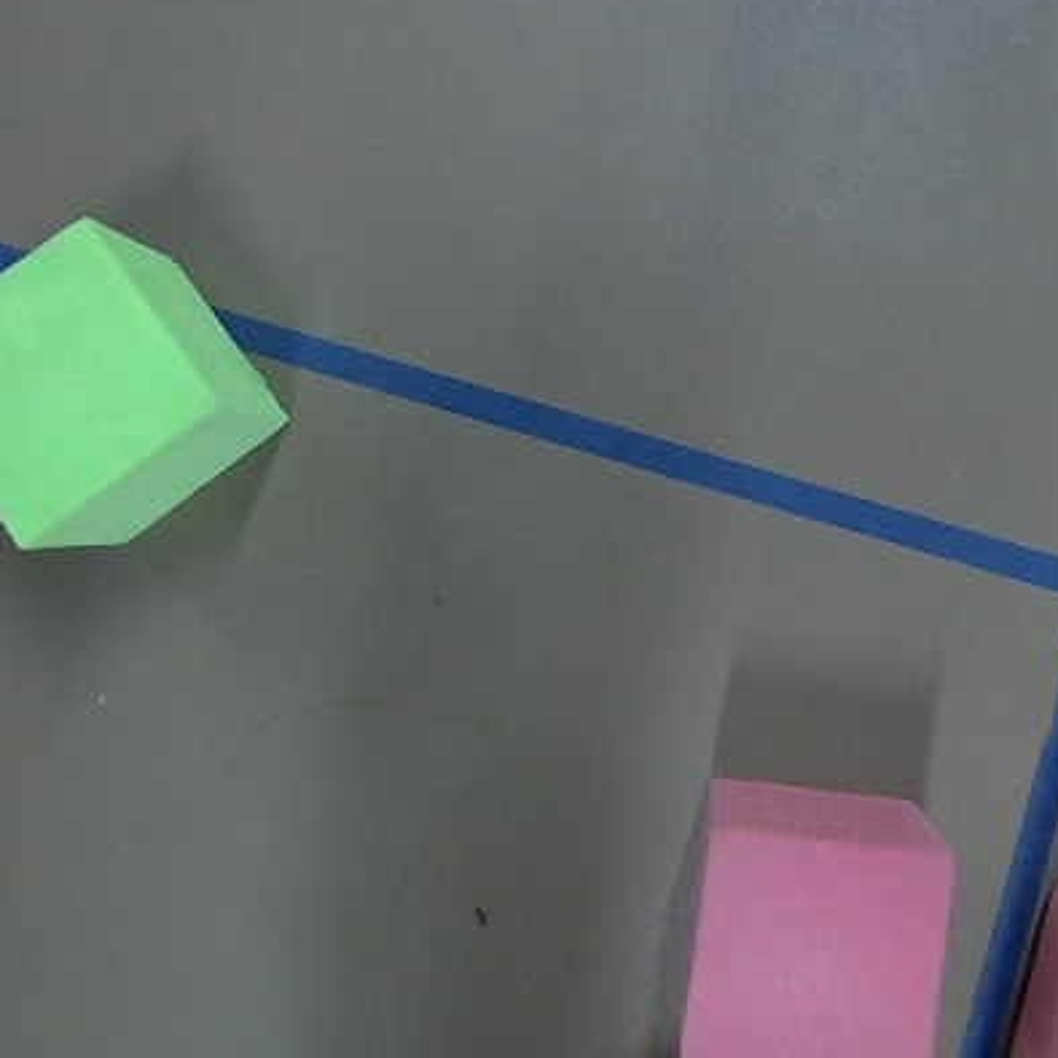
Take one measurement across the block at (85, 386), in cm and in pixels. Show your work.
Actual size ~ 7.8 cm
Opposite edges: (3, 274), (172, 506)
Size in the image = sqrt((172 - 3)**2 + (506 - 274)**2) = 287 px
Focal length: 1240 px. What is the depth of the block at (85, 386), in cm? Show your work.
Depth = focal length * actual size / size in the image = 1240 * 7.8 / 287 = 33.7 cm
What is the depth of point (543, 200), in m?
0.373
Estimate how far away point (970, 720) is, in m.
0.361
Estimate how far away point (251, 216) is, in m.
0.373
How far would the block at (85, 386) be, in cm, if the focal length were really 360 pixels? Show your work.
Depth = focal length * actual size / size in the image = 360 * 7.8 / 287 = 9.8 cm
